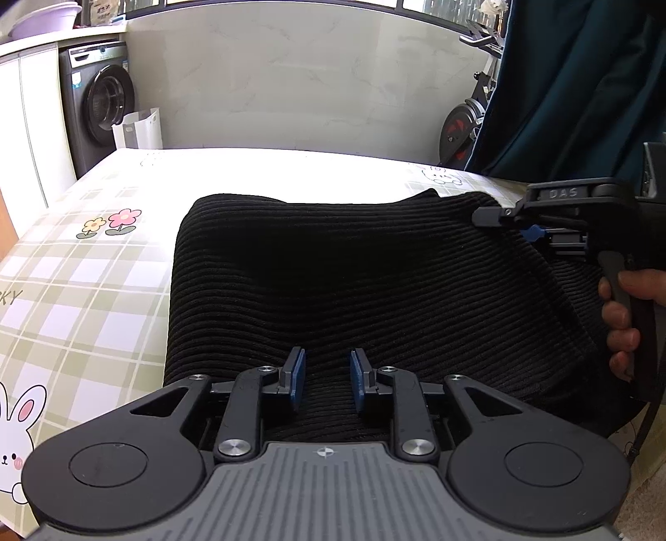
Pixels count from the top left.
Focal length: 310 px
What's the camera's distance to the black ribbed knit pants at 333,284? 19.0 cm
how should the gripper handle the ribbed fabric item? Pinch it gently by an edge and lift slowly so the knit doesn't snag or stretch.
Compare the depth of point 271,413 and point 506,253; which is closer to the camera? point 271,413
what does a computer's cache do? It keeps frequently used data close at hand so it can be accessed faster.
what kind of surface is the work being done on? a table with a patterned cover
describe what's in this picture A black ribbed fabric item lies on a table with a checked, cartoon-print cover, with a gripper in front, a second hand-held gripper on the right, and a washing machine in the background.
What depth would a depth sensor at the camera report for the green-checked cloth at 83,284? 26.1 cm
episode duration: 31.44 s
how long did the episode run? 31.44 s
